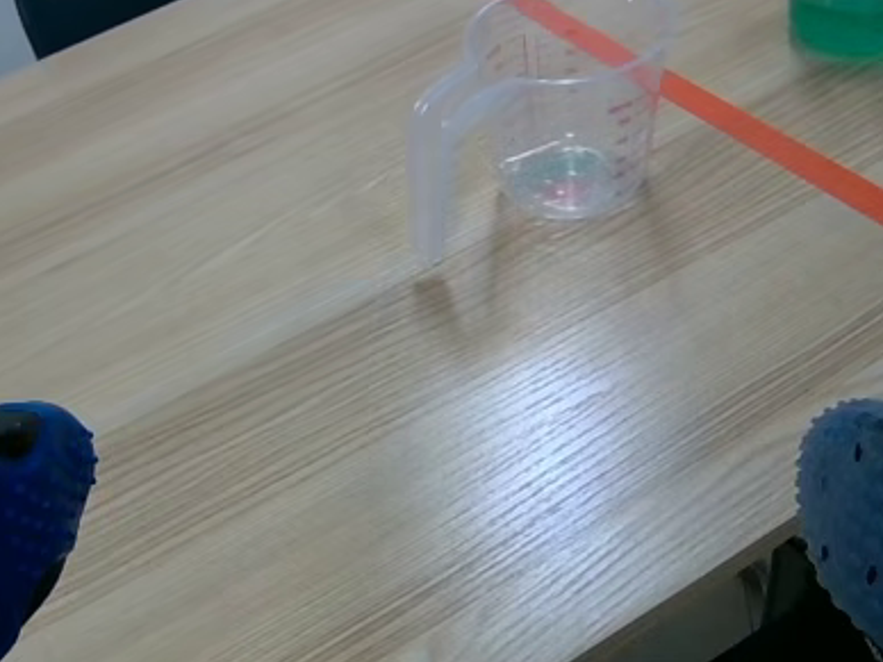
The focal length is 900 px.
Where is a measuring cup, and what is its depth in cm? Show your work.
Position in the image: (592, 98)
Edges: (409, 145), (660, 72)
Span in the image = √((660 − 409)² + (145 − 72)²) = 261 px
Real span ≈ 11.2 cm
Distance = focal length × real span ÷ span in the image = 900 × 11.2 ÷ 261 = 38.6 cm
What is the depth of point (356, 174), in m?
0.498
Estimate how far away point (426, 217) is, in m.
0.414
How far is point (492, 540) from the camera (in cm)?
33.6
